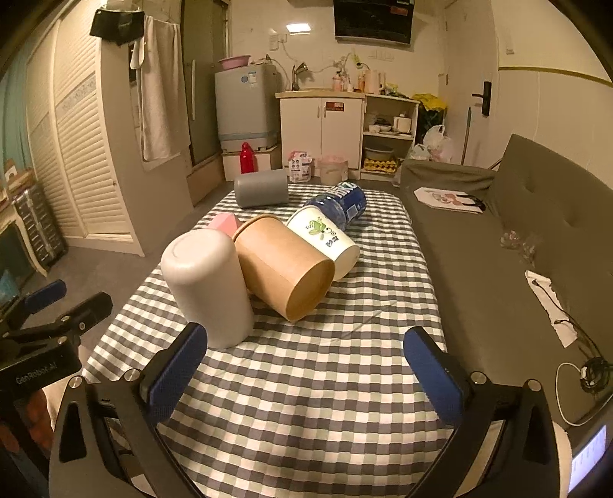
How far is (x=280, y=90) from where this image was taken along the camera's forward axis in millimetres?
1895

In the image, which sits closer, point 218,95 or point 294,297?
point 294,297

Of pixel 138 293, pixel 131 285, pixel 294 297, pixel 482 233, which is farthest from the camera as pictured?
pixel 131 285

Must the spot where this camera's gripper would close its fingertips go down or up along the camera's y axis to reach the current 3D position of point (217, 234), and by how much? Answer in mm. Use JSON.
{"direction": "up", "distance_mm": 56}

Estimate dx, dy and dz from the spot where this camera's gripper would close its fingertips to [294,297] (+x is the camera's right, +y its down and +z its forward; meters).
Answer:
(-0.011, -0.001, 0.078)

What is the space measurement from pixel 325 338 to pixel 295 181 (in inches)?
74.60

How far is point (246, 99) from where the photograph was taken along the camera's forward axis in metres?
1.591

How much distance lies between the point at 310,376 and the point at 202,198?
1885 millimetres

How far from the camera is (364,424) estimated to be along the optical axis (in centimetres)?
15.0

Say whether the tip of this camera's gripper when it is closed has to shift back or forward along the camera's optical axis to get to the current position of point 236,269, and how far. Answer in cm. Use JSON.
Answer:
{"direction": "forward", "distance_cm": 6.0}

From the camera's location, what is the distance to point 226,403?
0.163 m

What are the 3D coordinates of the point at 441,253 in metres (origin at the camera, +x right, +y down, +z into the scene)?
(0.425, -0.013, 0.654)

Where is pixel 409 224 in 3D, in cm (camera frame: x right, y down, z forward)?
(19.0, -6.0, 40.1)

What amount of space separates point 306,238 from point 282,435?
0.204 meters

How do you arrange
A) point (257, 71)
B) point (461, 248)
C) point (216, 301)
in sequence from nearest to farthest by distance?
point (216, 301) → point (461, 248) → point (257, 71)

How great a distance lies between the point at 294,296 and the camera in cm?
20.6

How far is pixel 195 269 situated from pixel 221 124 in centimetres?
209.0

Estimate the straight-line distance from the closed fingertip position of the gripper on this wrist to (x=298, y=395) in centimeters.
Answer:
9.1

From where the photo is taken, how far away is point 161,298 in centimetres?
25.8

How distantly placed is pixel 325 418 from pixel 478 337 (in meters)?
0.457

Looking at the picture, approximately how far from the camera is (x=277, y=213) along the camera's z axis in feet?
1.432

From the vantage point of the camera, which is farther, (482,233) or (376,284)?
(482,233)

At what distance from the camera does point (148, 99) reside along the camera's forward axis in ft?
2.873

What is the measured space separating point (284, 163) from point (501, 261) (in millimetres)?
1873

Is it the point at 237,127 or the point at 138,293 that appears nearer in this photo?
the point at 138,293

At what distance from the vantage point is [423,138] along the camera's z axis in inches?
68.34

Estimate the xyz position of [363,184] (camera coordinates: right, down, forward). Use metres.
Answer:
(0.489, -0.626, 1.918)
